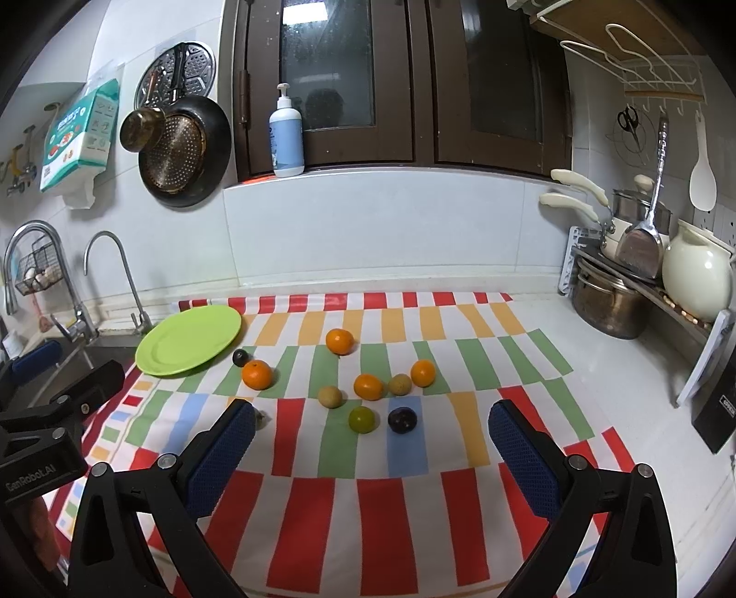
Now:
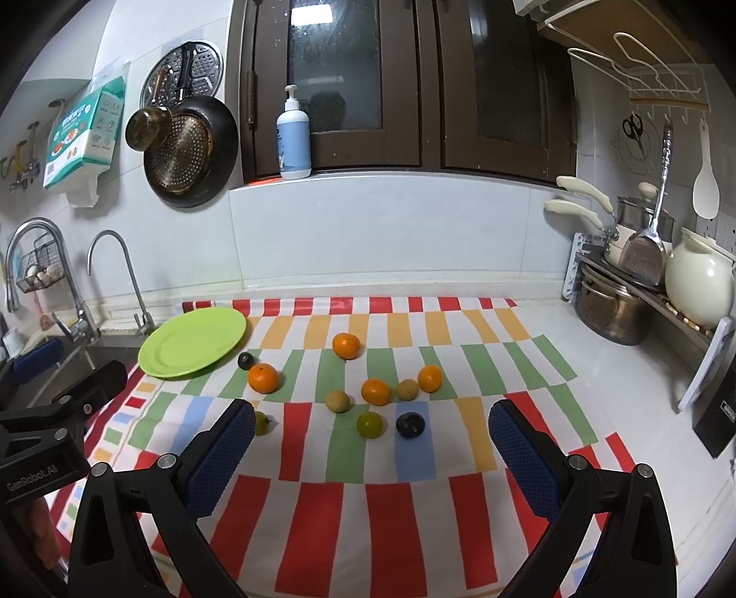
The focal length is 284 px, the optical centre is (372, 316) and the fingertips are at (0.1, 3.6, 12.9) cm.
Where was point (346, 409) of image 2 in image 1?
[338, 404]
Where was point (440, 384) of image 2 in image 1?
[434, 379]
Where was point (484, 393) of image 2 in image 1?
[478, 388]
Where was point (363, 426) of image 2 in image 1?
[355, 421]
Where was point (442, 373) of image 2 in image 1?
[435, 368]
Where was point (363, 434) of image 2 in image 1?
[355, 429]
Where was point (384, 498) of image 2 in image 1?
[375, 494]
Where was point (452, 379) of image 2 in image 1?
[446, 374]
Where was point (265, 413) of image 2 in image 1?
[258, 409]
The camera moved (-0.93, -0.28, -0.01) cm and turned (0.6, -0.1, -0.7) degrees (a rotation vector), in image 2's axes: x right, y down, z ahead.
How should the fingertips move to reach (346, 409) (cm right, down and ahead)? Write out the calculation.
Same point in image 1: (338, 404)
Lens distortion: small
Corrected for the turn = (338, 404) rotated by (-0.6, 0.1, 0.7) degrees = (337, 407)
Parallax in x = 337 − 346 = -9 px, too small to triangulate
Estimated depth ≈ 31.8 cm
Right of the camera ≈ -3.0 cm
Down from the camera ≈ 10.8 cm
From the fingertips = (right, down, depth) − fingertips = (-3.0, 10.8, 31.8) − (0.1, 3.6, 12.9) = (-3.1, 7.2, 18.9) cm
Would the fingertips close on that exact spot? no
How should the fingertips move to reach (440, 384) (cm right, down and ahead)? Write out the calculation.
Same point in image 1: (434, 379)
Lens distortion: small
Corrected for the turn = (434, 379) rotated by (-0.6, 0.1, 0.7) degrees = (434, 383)
Parallax in x = 434 − 440 = -6 px, too small to triangulate
Estimated depth ≈ 34.2 cm
Right of the camera ≈ 8.6 cm
Down from the camera ≈ 8.5 cm
From the fingertips = (right, down, depth) − fingertips = (8.6, 8.5, 34.2) − (0.1, 3.6, 12.9) = (8.5, 4.9, 21.3) cm
Would the fingertips close on that exact spot? no
